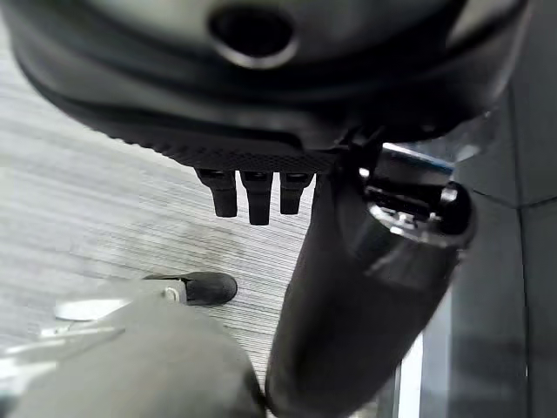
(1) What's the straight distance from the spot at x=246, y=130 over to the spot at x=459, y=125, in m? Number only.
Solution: 0.049
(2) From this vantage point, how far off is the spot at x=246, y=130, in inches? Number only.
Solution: 2.4
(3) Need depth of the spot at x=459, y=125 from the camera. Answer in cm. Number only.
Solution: 6.0
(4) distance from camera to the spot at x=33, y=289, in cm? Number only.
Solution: 51.4
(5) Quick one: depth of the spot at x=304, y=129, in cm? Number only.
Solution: 6.0
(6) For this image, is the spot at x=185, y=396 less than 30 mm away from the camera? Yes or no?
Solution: No.
